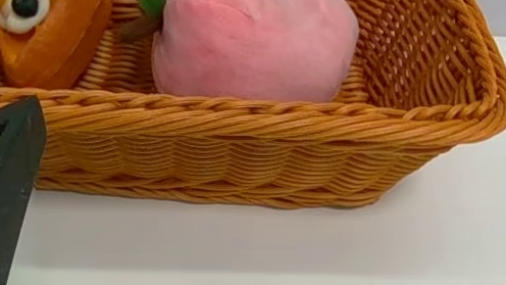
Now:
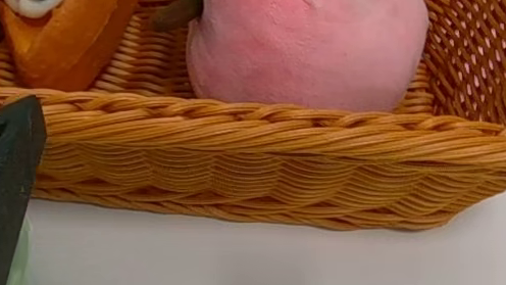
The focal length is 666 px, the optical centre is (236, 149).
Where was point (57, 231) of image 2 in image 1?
[43, 215]
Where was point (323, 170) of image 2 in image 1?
[264, 152]
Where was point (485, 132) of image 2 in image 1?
[390, 116]
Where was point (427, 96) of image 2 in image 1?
[363, 95]
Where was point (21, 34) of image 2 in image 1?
[9, 47]
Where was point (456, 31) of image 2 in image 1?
[387, 38]
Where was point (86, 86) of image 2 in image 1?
[66, 88]
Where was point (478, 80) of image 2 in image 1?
[403, 79]
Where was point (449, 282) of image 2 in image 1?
[379, 250]
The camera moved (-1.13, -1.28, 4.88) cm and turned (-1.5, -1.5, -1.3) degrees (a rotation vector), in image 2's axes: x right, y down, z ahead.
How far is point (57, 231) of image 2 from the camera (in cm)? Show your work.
Match in image 1: (43, 215)
Lens distortion: small
With the camera's turn undone = (43, 215) rotated by (1.5, 1.5, 1.3) degrees = (61, 193)
Parallax in y = 193 − 231 = -38 px
Pixels from centre = 193 − 149 = 44 px
Depth = (focal length × move down − pixels from centre × move ahead) ÷ parallax = (666 × (-1.28) − 44 × 4.88) ÷ (-38) = (-852.48 − 214.72) ÷ (-38) = -1067.2 ÷ (-38) = 28.1 cm
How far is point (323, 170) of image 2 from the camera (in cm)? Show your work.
Match in image 1: (264, 152)
Lens distortion: small
With the camera's turn undone = (264, 152) rotated by (1.5, 1.5, 1.3) degrees = (282, 135)
Parallax in x = 282 − 323 = -41 px
Pixels from centre = 282 − 236 = 46 px
Depth = (focal length × move right − pixels from centre × move ahead) ÷ parallax = (666 × (-1.13) − 46 × 4.88) ÷ (-41) = (-752.58 − 224.48) ÷ (-41) = -977.06 ÷ (-41) = 23.8 cm
